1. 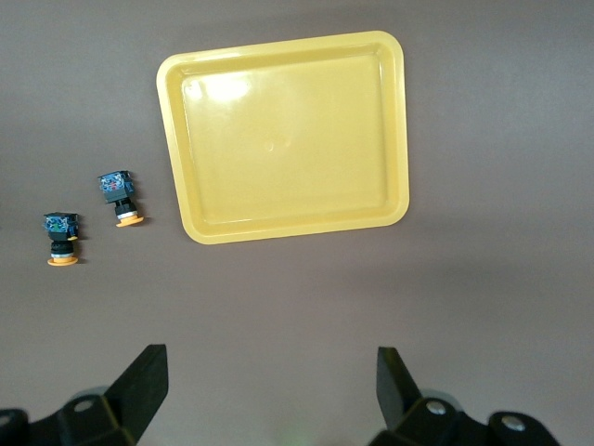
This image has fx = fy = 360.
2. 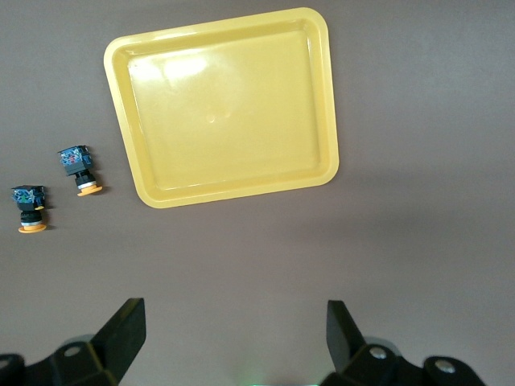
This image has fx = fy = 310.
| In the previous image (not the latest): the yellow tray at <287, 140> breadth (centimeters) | 33.3 |
